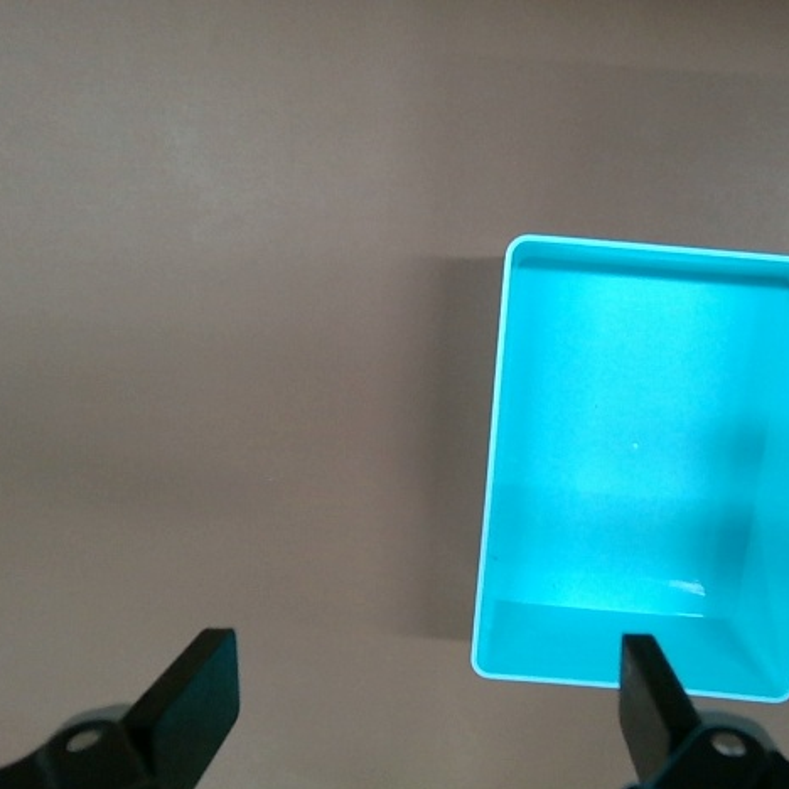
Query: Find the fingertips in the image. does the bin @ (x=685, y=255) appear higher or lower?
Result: Higher.
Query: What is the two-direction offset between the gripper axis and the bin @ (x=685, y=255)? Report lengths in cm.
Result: Right by 15.0 centimeters, up by 12.8 centimeters.
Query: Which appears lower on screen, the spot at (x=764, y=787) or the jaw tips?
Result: The spot at (x=764, y=787).
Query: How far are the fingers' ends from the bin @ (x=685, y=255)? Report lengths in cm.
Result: Around 34.4 centimeters.
